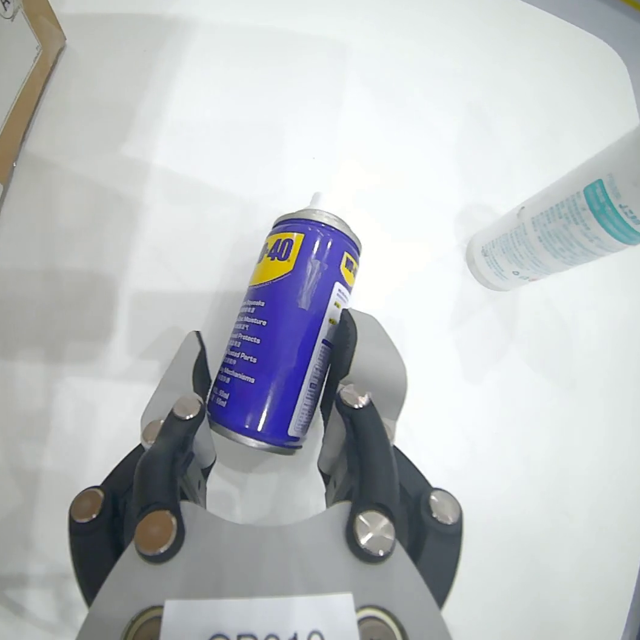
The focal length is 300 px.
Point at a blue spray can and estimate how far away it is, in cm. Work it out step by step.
Location: (267, 385)
Endpoints: (246, 444), (330, 213)
Apparent size = √((330 - 246)² + (444 - 213)²) = 246 px
Physical size ≈ 8.7 cm
Distance from the camera = focal length × physical size / apparent size = 300 × 8.7 / 246 = 10.6 cm
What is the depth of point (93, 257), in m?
0.154
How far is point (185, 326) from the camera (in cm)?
15.2
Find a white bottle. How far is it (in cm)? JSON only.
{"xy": [545, 227], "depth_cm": 12.3}
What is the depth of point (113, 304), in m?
0.151
